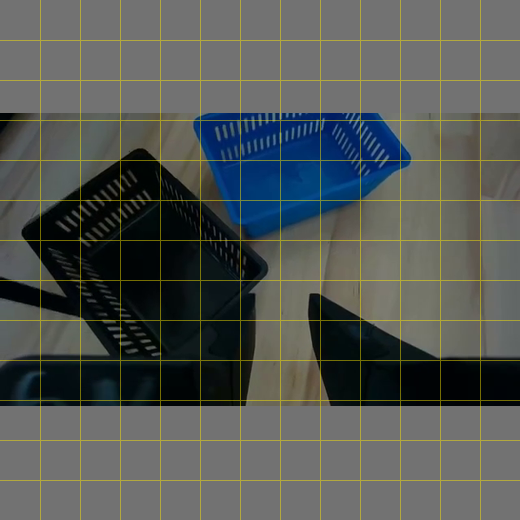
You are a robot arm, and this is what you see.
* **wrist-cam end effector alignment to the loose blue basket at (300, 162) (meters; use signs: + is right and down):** +0.03, -0.06
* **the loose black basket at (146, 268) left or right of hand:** left
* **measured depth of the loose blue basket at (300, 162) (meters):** 0.28
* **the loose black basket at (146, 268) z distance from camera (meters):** 0.24
